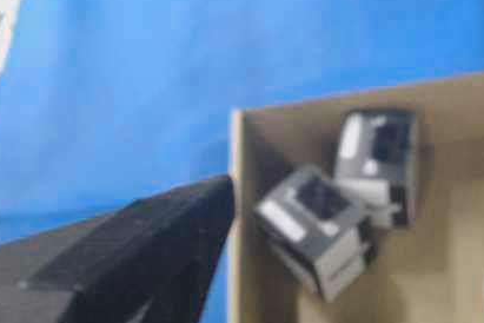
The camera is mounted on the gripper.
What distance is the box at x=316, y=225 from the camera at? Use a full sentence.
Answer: In this image, the depth of the box at x=316, y=225 is roughly 18.2 in.
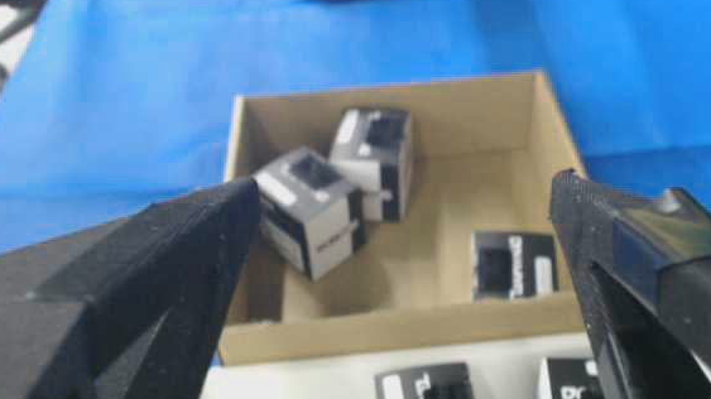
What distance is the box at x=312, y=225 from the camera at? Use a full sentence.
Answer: In this image, the depth of the box at x=312, y=225 is roughly 19.6 in.
